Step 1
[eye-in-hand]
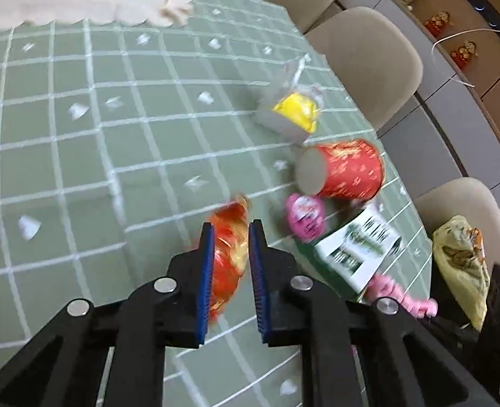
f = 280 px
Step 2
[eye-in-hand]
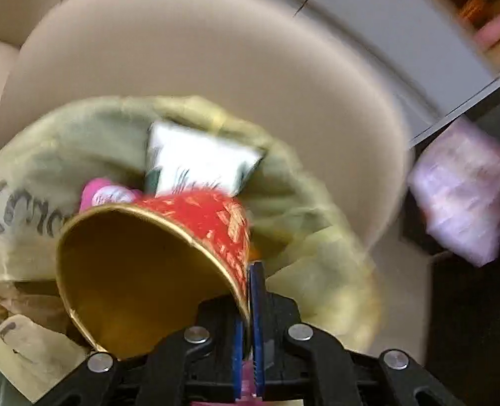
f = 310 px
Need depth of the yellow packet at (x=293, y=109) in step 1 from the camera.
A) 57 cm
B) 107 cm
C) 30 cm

C

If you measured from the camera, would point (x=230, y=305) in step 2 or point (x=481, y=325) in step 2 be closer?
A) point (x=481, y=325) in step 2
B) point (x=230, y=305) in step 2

B

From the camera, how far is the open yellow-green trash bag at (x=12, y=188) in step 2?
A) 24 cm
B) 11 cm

B

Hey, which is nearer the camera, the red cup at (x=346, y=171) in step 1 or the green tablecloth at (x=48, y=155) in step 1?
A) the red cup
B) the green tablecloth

B

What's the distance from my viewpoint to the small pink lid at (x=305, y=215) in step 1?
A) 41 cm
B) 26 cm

B

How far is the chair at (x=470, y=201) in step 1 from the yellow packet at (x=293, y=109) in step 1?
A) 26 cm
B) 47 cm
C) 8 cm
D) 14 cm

B

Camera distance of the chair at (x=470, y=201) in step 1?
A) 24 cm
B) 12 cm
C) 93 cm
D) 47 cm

D

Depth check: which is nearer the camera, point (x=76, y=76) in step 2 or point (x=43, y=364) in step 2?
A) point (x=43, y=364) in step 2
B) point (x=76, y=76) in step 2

A

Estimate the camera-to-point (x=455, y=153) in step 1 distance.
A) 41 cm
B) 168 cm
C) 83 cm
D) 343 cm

C

